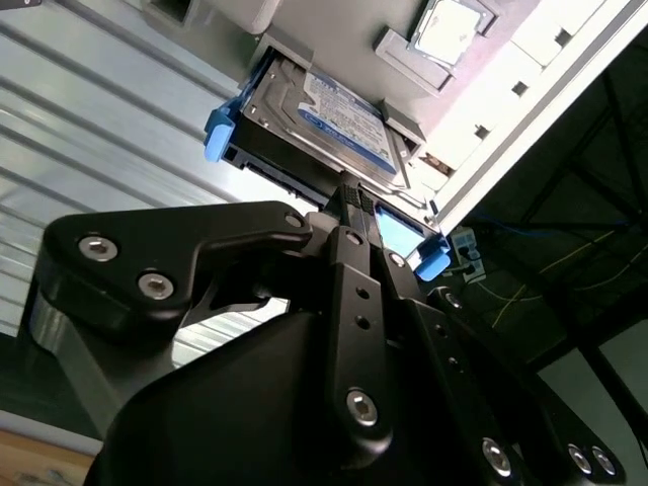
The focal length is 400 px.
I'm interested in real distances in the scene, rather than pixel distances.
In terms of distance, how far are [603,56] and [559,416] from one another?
29.8cm

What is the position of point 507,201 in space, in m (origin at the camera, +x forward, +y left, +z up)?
(1.236, -0.574, 0.121)

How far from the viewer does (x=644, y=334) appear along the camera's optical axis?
1334mm

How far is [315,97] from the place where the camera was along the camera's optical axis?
0.716 ft

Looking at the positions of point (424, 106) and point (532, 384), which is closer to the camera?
point (532, 384)

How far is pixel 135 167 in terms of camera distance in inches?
13.20

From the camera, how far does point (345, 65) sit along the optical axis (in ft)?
0.921

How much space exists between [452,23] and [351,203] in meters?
0.177

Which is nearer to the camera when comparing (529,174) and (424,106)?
(424,106)

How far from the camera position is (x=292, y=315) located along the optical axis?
8.9cm

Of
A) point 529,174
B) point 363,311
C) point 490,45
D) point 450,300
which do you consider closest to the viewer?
point 363,311

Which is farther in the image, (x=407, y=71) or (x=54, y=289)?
(x=407, y=71)

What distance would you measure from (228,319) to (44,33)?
293 millimetres

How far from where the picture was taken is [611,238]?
131.3cm

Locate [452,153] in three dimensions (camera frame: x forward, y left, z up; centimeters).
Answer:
(32.6, -10.5, 7.1)

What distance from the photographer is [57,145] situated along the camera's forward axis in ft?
1.067

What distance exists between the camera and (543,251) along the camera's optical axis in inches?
53.13

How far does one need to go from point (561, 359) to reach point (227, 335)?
1.623 m

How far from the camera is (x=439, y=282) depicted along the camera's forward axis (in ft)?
4.728

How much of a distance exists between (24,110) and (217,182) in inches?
6.11

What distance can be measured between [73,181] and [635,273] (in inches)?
66.76

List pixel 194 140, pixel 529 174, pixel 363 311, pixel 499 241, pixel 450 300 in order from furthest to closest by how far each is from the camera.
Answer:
pixel 499 241, pixel 529 174, pixel 194 140, pixel 450 300, pixel 363 311

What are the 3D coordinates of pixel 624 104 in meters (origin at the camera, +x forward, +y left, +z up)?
(1.075, -0.819, 0.370)
